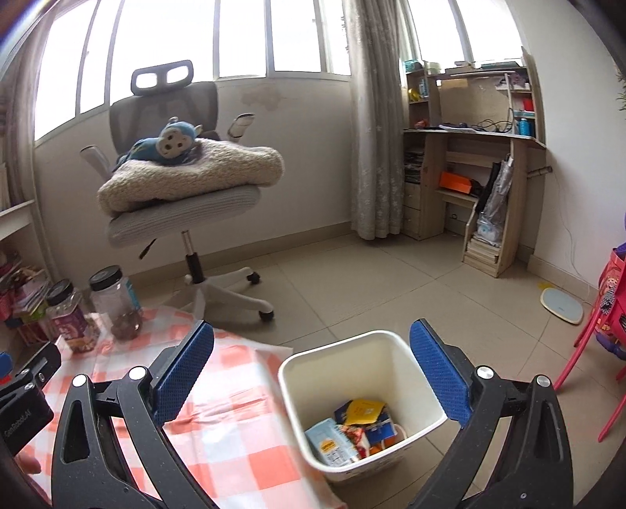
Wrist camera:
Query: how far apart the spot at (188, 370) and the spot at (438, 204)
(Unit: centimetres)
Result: 169.1 centimetres
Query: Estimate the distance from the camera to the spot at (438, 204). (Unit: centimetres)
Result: 145.9 centimetres
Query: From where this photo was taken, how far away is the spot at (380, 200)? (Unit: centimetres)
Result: 136.4 centimetres
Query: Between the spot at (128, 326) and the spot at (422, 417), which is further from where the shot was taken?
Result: The spot at (128, 326)
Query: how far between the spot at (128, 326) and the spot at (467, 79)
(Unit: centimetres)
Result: 209.1 centimetres
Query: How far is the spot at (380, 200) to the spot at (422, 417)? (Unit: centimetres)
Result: 121.9 centimetres
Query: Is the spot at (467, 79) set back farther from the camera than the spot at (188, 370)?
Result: Yes
